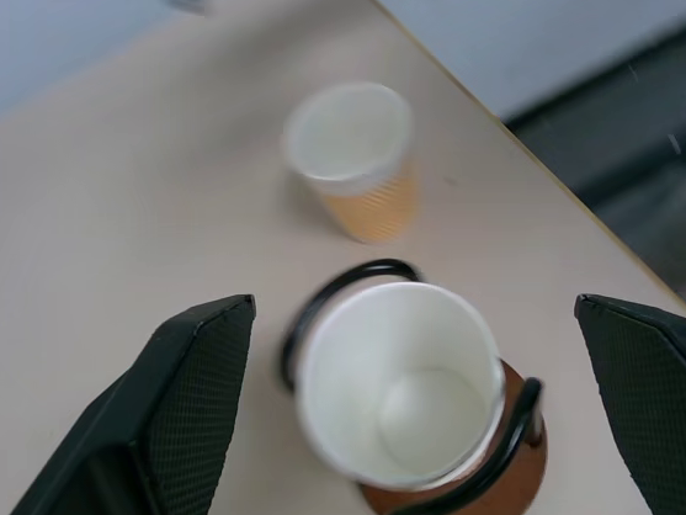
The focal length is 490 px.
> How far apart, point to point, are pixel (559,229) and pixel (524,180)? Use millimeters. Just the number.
44
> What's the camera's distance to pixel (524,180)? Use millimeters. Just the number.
319
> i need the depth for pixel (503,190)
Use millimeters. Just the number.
319
